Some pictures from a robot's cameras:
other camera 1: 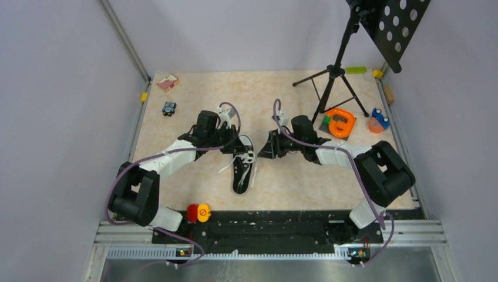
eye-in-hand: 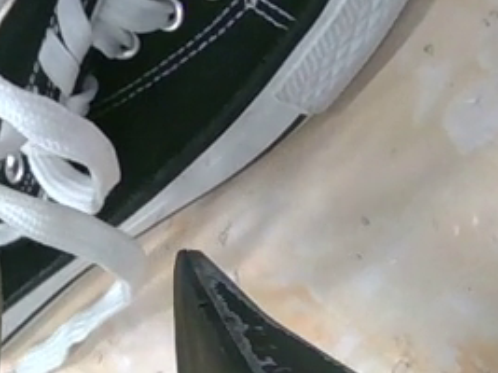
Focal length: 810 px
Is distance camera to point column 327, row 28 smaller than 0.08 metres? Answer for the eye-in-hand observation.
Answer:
no
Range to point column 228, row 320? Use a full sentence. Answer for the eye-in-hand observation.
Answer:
Judging by eye, point column 228, row 320 is 0.108 metres from the camera.
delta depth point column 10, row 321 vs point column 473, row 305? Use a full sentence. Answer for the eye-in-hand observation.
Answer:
Along the optical axis, point column 10, row 321 lies beyond point column 473, row 305 by 0.045 metres.
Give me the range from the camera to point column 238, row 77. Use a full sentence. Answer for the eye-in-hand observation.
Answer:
Looking through the camera, point column 238, row 77 is about 0.194 metres away.
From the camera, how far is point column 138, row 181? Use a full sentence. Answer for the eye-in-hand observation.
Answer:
From the lens, point column 138, row 181 is about 0.209 metres away.
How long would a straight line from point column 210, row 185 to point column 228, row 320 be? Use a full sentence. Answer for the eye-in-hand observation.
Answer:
From point column 210, row 185 to point column 228, row 320 it is 0.107 metres.
